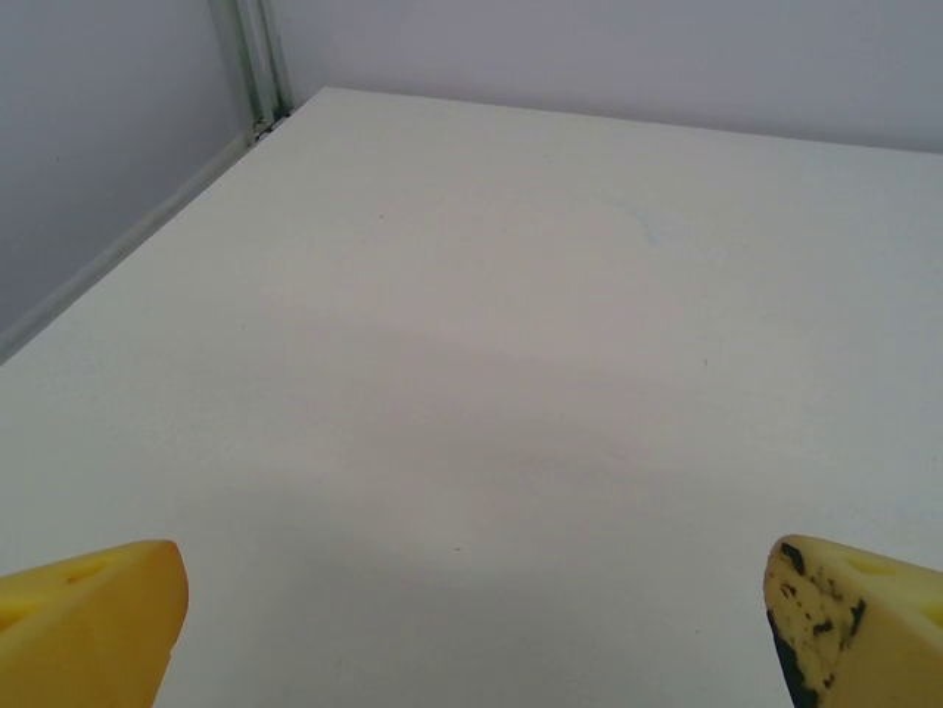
Approach-axis distance from fingertips to the frame post at column 258, row 67, please. -> 15.9 in
lateral delta fingertips to the frame post at column 258, row 67 -> Left 6.4 in
